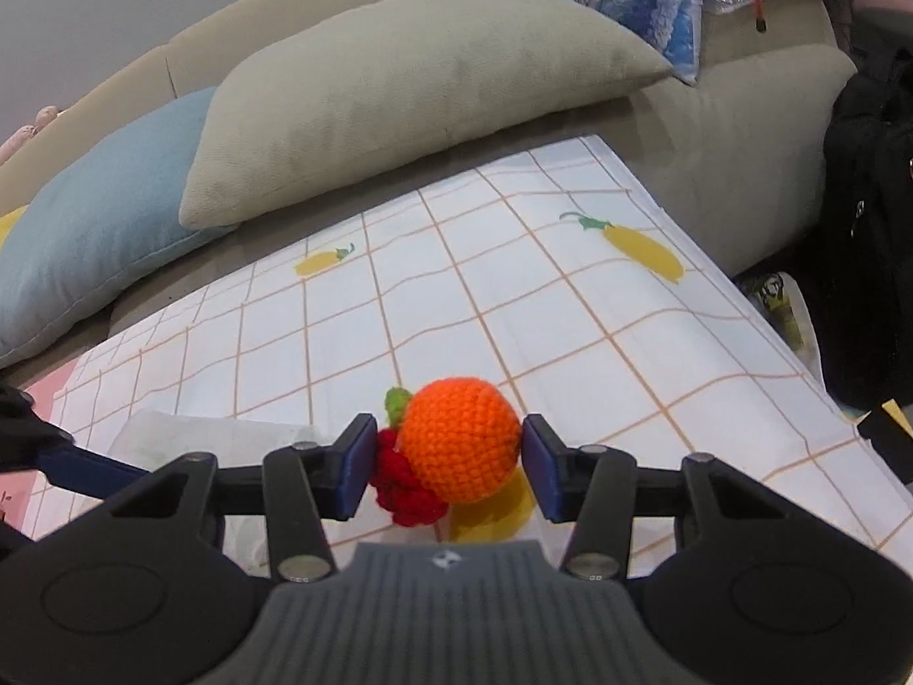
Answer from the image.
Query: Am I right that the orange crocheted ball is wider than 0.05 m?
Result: No.
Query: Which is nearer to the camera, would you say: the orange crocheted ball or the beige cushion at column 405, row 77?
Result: The orange crocheted ball.
